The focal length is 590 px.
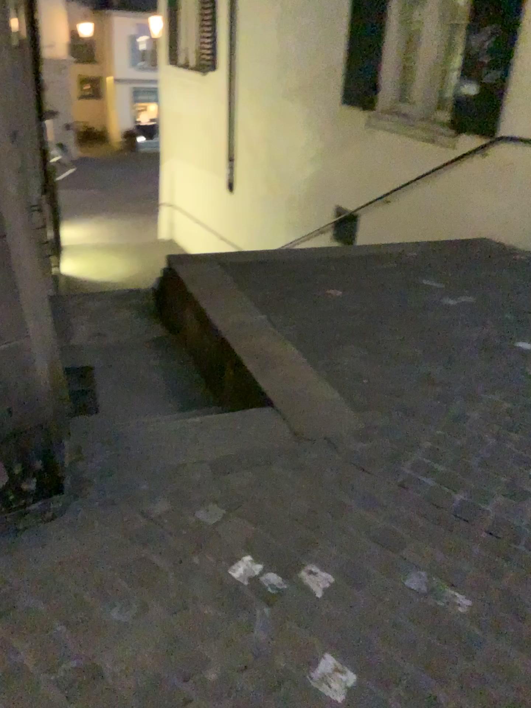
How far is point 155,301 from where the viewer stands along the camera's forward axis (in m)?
4.83

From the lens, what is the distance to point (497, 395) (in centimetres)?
273

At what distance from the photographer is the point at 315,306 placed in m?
3.66

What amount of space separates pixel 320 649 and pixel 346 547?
387mm

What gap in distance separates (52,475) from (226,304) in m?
1.91

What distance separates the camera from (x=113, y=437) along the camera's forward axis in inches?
91.9

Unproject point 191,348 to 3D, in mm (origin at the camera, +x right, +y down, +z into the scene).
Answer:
(-509, 15, 4066)

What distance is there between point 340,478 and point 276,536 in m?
0.39

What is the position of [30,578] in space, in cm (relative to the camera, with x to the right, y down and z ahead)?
(-64, 63, 160)

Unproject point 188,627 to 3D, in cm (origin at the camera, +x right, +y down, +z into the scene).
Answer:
(-19, 72, 150)

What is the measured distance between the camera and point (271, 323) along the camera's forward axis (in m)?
3.40

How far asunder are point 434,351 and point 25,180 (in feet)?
7.06

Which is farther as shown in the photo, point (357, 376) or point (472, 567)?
point (357, 376)

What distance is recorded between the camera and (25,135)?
2.06 m

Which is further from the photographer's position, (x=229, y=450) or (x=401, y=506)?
(x=229, y=450)

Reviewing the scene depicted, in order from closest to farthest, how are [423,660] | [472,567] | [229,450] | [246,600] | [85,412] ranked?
[423,660]
[246,600]
[472,567]
[229,450]
[85,412]

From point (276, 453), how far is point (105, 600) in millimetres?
900

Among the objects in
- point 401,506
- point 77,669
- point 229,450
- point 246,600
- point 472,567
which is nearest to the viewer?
point 77,669

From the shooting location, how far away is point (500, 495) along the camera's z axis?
2082 mm

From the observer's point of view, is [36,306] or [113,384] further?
[113,384]

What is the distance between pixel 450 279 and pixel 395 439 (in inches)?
87.2

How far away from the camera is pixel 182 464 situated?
7.20 ft

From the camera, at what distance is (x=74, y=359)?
12.8ft
